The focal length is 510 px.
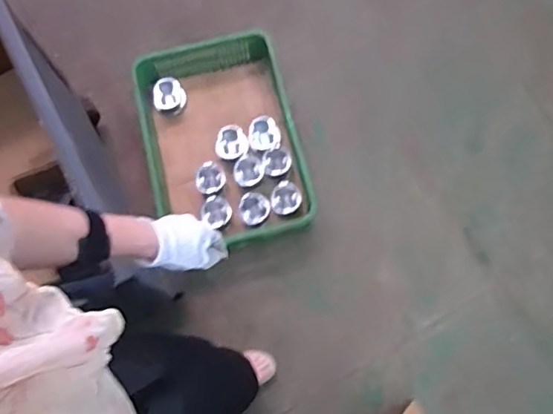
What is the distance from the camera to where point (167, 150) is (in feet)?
5.177

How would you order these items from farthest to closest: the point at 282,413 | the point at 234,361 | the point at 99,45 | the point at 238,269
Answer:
the point at 99,45
the point at 238,269
the point at 282,413
the point at 234,361

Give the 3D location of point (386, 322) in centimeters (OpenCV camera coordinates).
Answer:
(31.1, 32.6, 143.9)

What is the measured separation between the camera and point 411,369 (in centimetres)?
140.3

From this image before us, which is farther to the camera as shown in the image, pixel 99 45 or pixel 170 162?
pixel 99 45

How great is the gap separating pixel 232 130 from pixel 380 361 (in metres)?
0.788

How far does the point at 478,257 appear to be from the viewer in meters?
1.469

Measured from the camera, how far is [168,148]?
1.575 metres

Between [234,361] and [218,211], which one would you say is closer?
[234,361]

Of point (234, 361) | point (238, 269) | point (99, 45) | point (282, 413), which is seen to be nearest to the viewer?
point (234, 361)

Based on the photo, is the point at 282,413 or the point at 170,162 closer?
the point at 282,413

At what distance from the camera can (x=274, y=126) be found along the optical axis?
4.932 ft

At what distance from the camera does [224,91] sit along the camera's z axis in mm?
1591

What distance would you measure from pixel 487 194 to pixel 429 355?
0.501 meters

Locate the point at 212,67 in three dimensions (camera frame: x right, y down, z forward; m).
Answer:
(-0.199, -0.434, 1.580)

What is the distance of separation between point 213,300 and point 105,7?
1118mm

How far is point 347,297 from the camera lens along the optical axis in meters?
1.466

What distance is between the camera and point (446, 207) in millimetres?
1524

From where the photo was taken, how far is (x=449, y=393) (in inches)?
55.72

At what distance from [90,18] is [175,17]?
299 millimetres

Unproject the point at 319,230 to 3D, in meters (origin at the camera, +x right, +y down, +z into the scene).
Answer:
(0.130, 0.070, 1.528)

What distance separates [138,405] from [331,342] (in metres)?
1.039

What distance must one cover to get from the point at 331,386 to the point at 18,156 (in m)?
0.988
